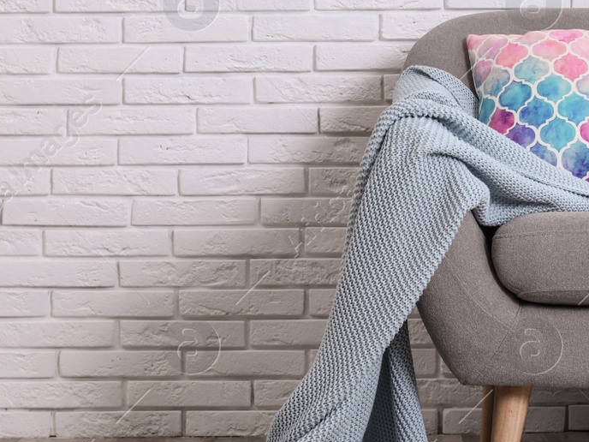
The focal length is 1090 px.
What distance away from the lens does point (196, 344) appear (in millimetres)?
2484

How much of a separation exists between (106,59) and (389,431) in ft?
3.53

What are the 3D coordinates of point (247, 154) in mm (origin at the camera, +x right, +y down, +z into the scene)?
(-105, -150, 2470)

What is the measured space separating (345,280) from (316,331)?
25.9 inches

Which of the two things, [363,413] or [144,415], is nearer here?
[363,413]

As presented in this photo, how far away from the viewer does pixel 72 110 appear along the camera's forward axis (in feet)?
8.11

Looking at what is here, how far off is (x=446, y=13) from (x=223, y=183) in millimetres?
638

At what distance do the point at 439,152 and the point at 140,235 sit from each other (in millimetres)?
908

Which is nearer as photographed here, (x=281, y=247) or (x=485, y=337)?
(x=485, y=337)

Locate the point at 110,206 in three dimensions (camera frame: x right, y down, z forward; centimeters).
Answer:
(-41, -3, 248)

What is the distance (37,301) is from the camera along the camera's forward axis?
2.49 meters

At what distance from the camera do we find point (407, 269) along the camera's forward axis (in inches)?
69.6

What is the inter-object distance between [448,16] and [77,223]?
959 mm

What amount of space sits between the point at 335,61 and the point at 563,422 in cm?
97

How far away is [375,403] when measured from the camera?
1.97 m

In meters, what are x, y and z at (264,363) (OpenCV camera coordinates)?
(-0.07, 0.32, 2.48)

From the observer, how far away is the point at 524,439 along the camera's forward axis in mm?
2388

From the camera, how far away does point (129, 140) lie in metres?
2.47

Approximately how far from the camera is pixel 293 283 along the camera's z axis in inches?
97.5

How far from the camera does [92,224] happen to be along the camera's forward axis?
8.14ft
